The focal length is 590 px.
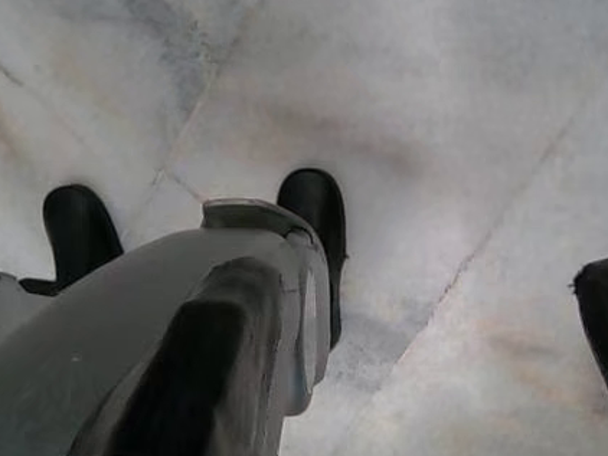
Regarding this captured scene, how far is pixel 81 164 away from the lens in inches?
25.82

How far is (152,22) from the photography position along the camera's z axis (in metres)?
0.619

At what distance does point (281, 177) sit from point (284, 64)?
116mm

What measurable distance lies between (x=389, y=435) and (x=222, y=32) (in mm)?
470

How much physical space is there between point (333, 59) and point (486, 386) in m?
0.382

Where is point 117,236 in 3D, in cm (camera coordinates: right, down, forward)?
(-20.4, 1.0, 66.2)

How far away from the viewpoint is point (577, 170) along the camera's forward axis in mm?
577

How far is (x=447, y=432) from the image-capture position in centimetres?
64.2

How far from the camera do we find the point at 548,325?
0.604 metres

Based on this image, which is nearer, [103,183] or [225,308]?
[225,308]

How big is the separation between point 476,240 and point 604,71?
0.211 meters

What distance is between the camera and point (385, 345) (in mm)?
638

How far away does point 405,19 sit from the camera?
577 millimetres

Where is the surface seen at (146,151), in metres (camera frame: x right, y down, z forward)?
(-0.168, -0.081, 0.641)

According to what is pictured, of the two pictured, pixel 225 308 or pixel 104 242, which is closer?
pixel 225 308

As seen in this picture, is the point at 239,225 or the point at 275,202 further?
the point at 275,202

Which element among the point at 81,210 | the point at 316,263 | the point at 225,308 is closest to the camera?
the point at 225,308

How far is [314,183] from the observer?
0.597 meters

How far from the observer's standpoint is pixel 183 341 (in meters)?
0.073

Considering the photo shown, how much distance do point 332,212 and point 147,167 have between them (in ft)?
0.676

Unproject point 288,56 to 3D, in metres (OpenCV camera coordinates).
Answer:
(-0.015, -0.174, 0.601)

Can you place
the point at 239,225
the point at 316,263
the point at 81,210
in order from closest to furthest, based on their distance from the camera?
the point at 239,225 → the point at 316,263 → the point at 81,210

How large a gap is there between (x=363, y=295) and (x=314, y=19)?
11.45 inches
